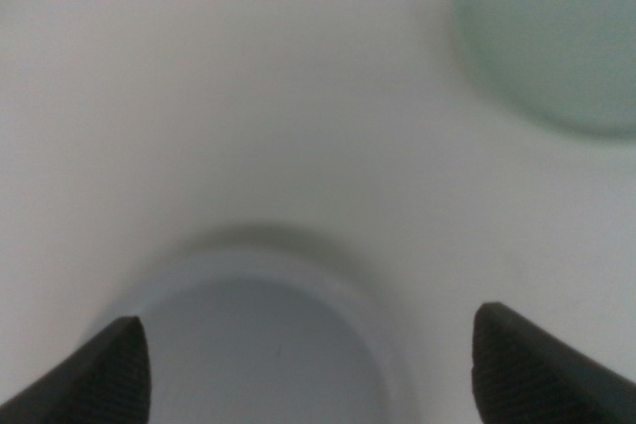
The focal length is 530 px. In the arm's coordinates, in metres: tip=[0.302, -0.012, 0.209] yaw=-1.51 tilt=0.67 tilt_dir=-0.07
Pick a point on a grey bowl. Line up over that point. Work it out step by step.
Grey bowl: pixel (264, 346)
Going straight down, the gripper lands at: (278, 367)
Error right in the picture ≈ -0.007 m
Error up in the picture ≈ 0.011 m
Picture right, in the arm's axes = (cos(yaw), sin(yaw)) = (cos(-1.51), sin(-1.51)) = (0.061, -0.998)
Picture up, in the arm's axes = (-sin(yaw), cos(yaw)) = (0.998, 0.061)
Move = error right * picture right + error up * picture up = -0.007 * (0.061, -0.998) + 0.011 * (0.998, 0.061) = (0.011, 0.008) m
New position = tip + move = (0.302, -0.012) + (0.011, 0.008) = (0.313, -0.004) m
Length of the move = sqrt(0.011^2 + 0.008^2) = 0.014 m
Lined up already (within 0.02 m)? 0.014 < 0.02, so yes
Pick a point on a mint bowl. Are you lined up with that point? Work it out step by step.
Mint bowl: pixel (569, 59)
Going straight down, the gripper lands at: (278, 367)
Error right in the picture ≈ 0.198 m
Error up in the picture ≈ 0.194 m
Picture right, in the arm's axes = (cos(yaw), sin(yaw)) = (cos(-1.51), sin(-1.51)) = (0.061, -0.998)
Picture up, in the arm's axes = (-sin(yaw), cos(yaw)) = (0.998, 0.061)
Move = error right * picture right + error up * picture up = 0.198 * (0.061, -0.998) + 0.194 * (0.998, 0.061) = (0.206, -0.186) m
New position = tip + move = (0.302, -0.012) + (0.206, -0.186) = (0.508, -0.198) m
Length of the move = sqrt(0.206^2 + (-0.186)^2) = 0.278 m
Lined up (within 0.02 m)? 0.278 >= 0.02, so no
